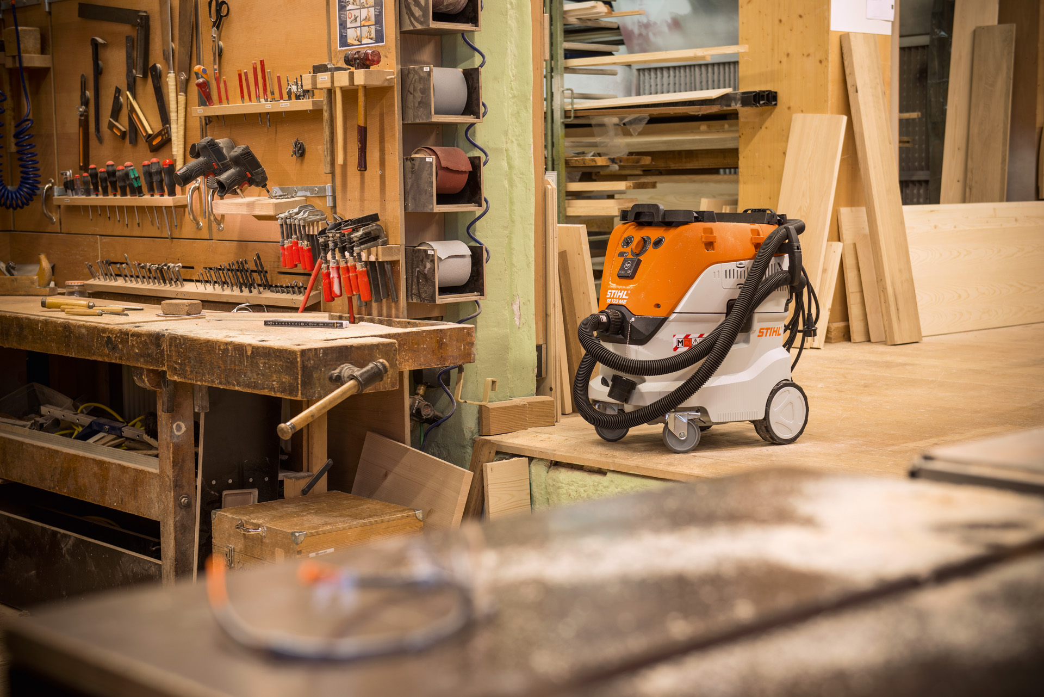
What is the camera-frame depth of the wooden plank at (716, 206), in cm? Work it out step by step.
Opposite edges: (699, 204), (737, 205)
Physical size across the view: about 26.9 cm
Size in the image = sqrt((737 - 699)^2 + (205 - 204)^2) = 38 px
Focal length: about 1020 px
Depth = focal length * physical size / size in the image = 1020 * 26.9 / 38 = 722.1 cm
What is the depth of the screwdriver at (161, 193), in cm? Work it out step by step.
Opposite edges: (157, 158), (168, 236)
Physical size across the view: about 36.6 cm
Size in the image = sqrt((168 - 157)^2 + (236 - 158)^2) = 79 px
Depth = focal length * physical size / size in the image = 1020 * 36.6 / 79 = 472.6 cm
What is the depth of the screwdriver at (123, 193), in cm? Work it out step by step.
Opposite edges: (120, 165), (128, 227)
Physical size across the view: about 29.7 cm
Size in the image = sqrt((128 - 120)^2 + (227 - 165)^2) = 63 px
Depth = focal length * physical size / size in the image = 1020 * 29.7 / 63 = 480.9 cm
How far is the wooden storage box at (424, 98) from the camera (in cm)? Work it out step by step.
Opposite edges: (401, 93), (481, 93)
Physical size across the view: about 28.4 cm
Size in the image = 481 - 401 = 80 px
Depth = focal length * physical size / size in the image = 1020 * 28.4 / 80 = 362.1 cm
